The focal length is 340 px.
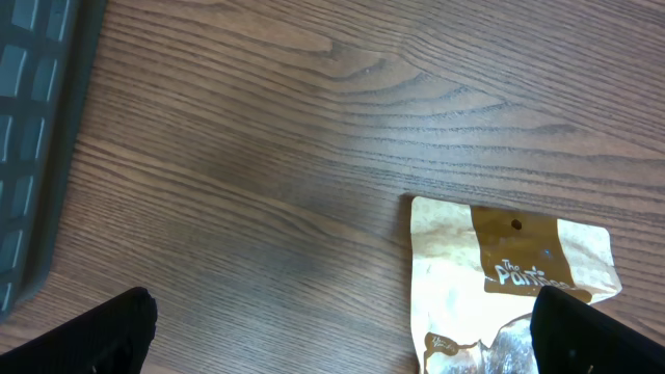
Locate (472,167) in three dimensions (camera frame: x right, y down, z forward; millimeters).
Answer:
(103, -15, 251)

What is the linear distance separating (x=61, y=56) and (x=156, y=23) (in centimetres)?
6.6

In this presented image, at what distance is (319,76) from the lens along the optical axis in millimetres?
244

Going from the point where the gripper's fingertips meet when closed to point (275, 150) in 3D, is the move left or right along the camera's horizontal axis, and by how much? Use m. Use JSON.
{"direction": "left", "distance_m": 0.042}

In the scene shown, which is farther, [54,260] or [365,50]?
[54,260]

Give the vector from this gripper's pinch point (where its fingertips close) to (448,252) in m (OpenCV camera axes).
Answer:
(0.081, 0.012, 0.142)

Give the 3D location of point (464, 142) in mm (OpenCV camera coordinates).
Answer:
(97, -34, 249)

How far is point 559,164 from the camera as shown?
0.250 metres

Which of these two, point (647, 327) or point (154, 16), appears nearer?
point (154, 16)

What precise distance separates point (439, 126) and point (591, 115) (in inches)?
4.44

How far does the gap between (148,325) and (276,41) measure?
0.209m

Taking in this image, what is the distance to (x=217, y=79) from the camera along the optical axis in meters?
0.245

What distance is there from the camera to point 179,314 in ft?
0.875

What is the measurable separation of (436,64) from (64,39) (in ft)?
0.785

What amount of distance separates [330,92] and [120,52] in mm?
157

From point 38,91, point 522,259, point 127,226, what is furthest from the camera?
point 127,226

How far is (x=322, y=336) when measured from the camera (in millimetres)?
267

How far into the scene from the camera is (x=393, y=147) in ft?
0.819

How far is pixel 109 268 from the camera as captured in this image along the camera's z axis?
26.3cm

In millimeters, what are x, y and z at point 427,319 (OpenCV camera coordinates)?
(69, 96, 247)

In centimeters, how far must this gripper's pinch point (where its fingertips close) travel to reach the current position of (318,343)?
19.5

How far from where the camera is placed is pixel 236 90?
0.246 metres

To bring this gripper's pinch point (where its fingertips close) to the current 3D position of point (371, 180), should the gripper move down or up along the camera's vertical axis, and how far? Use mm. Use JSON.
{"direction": "up", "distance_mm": 40}

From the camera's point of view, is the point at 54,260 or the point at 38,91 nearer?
the point at 38,91

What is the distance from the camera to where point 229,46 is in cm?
24.2

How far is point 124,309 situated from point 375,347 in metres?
0.229

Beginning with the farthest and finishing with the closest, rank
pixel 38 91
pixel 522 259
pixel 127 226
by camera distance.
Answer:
1. pixel 127 226
2. pixel 522 259
3. pixel 38 91
